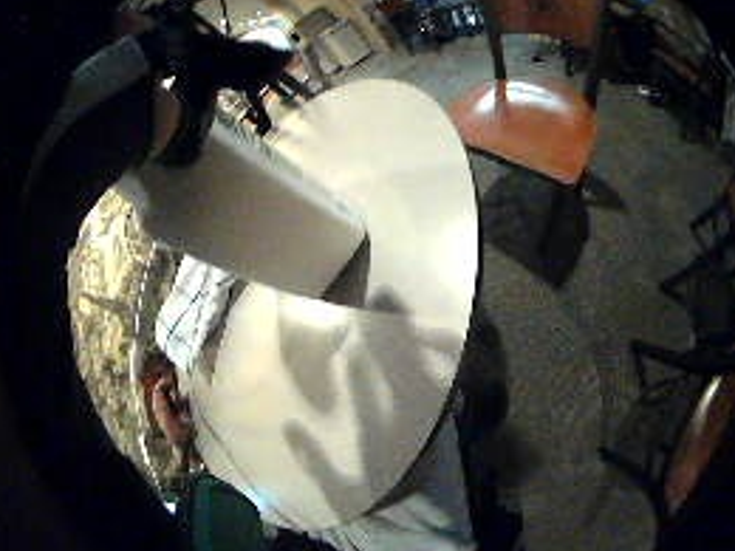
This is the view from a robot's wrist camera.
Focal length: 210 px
**Question:** what is distance of point [286, 244] to the camera
**Answer:** Roughly 4.5in

**Question:** Tell me which of point [456, 298] and point [555, 397] is more distant from the lens.
**Answer:** Point [555, 397]

**Question:** Distance of point [442, 326] from camera < 2in? (Y/N)
**Answer:** N

**Question:** What's the distance from my viewpoint to point [363, 425]?
**Answer:** Roughly 4.6in

**Question:** I'm checking: point [371, 86] further than 16in from the camera? (Y/N)
**Answer:** N

